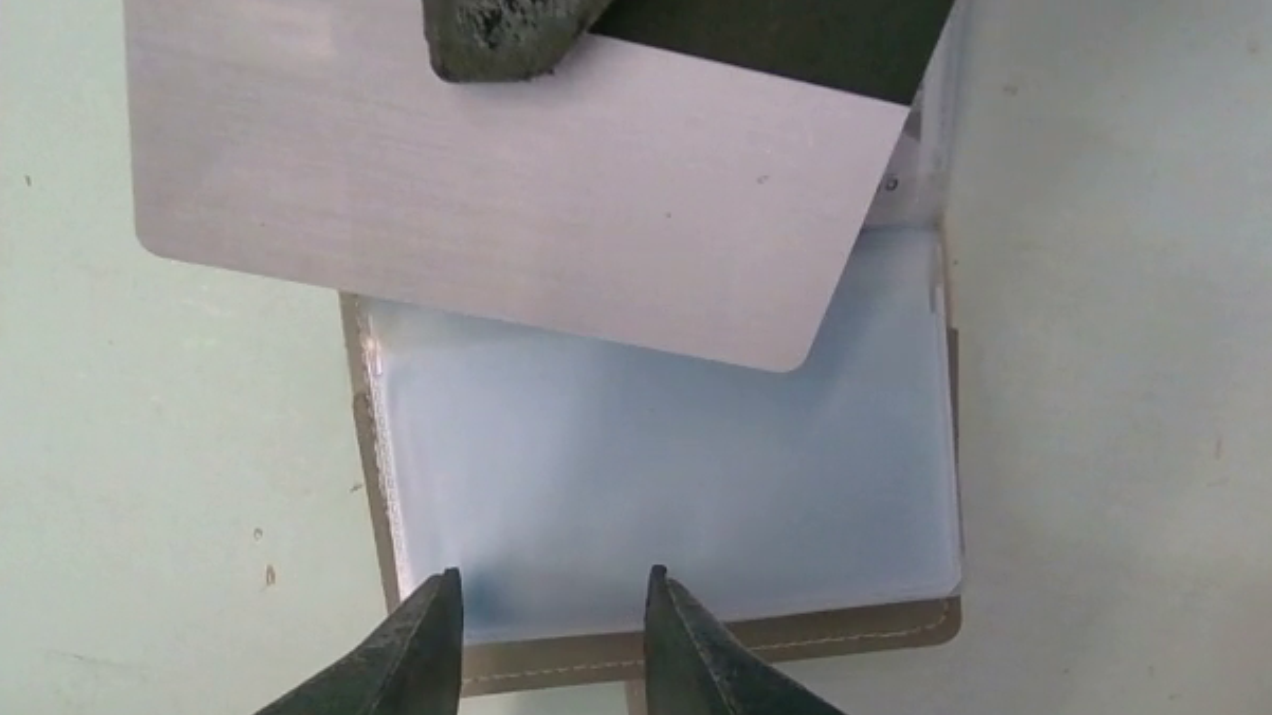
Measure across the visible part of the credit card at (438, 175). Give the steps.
Physical span ≈ 8.6 cm
Edges: (134, 175), (883, 175)
Span in pixels = 883 - 134 = 749 px
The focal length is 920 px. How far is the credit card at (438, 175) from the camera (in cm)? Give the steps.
Distance from the camera = focal length * physical span / span in pixels = 920 * 8.6 / 749 = 10.6 cm
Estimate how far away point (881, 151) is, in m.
0.105
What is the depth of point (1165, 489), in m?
0.177
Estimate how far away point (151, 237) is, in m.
0.106
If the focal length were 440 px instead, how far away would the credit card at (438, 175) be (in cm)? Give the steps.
Distance from the camera = focal length * physical span / span in pixels = 440 * 8.6 / 749 = 5.1 cm
